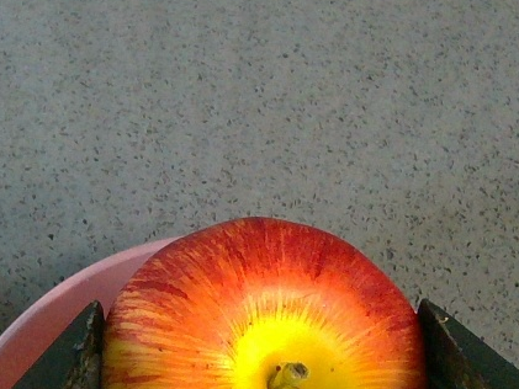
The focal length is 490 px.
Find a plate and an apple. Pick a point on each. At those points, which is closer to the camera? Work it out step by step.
Plate: pixel (32, 332), depth ≈ 11.9 cm
Apple: pixel (265, 369), depth ≈ 8.3 cm
Compare the depths: 8.3 < 11.9
Closer to the camera: apple
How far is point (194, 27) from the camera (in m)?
0.277
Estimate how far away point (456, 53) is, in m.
0.280
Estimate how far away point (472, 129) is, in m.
0.247
